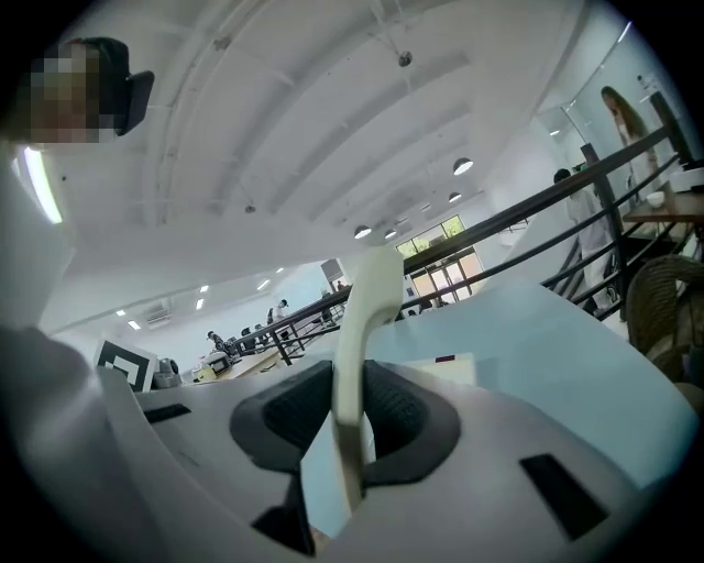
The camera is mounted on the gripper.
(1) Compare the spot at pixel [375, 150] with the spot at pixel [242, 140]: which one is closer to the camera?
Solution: The spot at pixel [242, 140]
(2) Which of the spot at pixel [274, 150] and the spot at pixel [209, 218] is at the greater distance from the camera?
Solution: The spot at pixel [209, 218]
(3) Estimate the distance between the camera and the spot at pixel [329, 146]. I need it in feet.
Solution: 9.6ft
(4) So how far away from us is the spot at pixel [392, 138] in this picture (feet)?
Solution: 10.2ft
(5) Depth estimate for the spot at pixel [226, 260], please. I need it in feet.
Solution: 10.3ft
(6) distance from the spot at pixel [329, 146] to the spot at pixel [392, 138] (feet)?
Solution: 4.9ft
